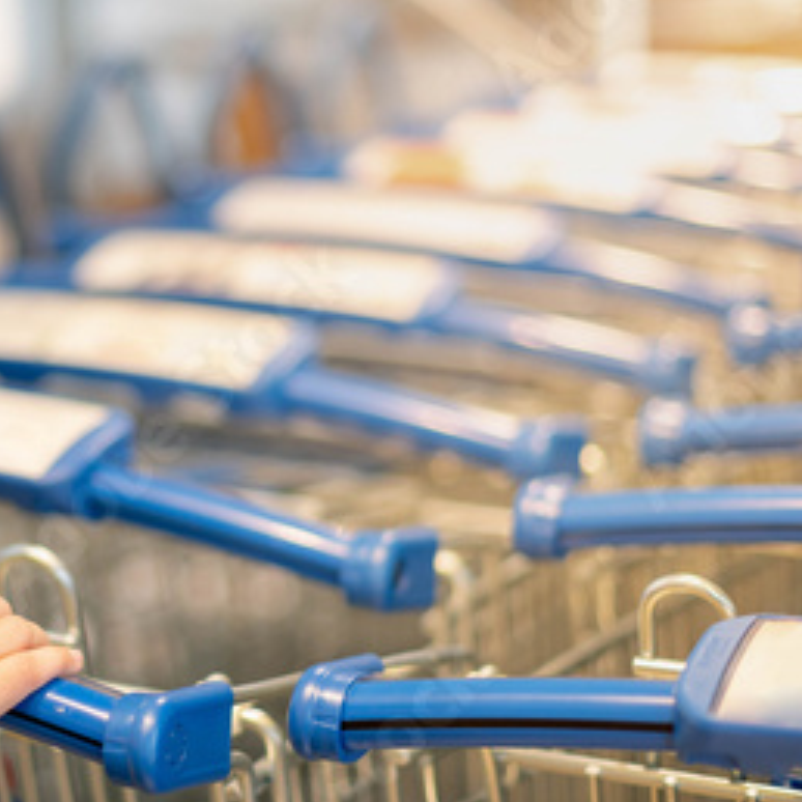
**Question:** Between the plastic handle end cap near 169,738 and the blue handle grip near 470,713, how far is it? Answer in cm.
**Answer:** 11.4

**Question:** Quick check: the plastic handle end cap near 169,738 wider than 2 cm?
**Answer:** yes

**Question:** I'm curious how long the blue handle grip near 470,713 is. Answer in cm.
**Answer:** 14.4

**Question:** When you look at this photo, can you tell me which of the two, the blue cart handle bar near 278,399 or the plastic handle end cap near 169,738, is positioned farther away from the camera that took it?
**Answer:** blue cart handle bar

